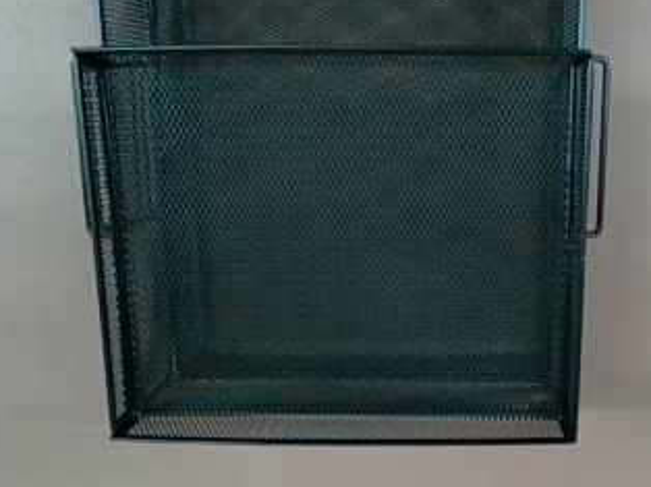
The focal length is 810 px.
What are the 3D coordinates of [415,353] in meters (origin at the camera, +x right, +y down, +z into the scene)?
(0.063, 0.076, 0.551)

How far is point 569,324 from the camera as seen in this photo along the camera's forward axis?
408mm

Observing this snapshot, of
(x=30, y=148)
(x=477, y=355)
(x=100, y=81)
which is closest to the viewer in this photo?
(x=100, y=81)

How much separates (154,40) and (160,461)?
0.297 metres

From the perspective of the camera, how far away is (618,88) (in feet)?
1.669

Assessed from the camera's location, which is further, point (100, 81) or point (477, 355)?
point (477, 355)

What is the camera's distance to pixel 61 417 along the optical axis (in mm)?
609

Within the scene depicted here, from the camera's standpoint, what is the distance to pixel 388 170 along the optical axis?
1.758ft

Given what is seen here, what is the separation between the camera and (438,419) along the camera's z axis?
0.427 meters

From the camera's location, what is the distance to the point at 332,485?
585 mm

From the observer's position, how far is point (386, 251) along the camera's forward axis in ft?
1.787

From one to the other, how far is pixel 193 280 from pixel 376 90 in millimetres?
177

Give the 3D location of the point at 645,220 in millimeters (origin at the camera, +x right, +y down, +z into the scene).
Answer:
(216, -16, 519)

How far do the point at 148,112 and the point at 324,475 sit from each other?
0.286 meters

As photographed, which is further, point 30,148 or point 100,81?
point 30,148

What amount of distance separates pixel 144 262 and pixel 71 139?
0.142m

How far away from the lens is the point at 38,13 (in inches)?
22.18

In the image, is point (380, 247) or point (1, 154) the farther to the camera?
point (1, 154)

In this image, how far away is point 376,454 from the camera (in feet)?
1.889

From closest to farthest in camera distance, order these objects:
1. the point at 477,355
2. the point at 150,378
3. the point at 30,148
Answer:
the point at 150,378 < the point at 477,355 < the point at 30,148

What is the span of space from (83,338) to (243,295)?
0.401 ft

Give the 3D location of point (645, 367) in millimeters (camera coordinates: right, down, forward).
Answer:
(224, 87, 534)

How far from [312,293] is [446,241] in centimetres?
9.9
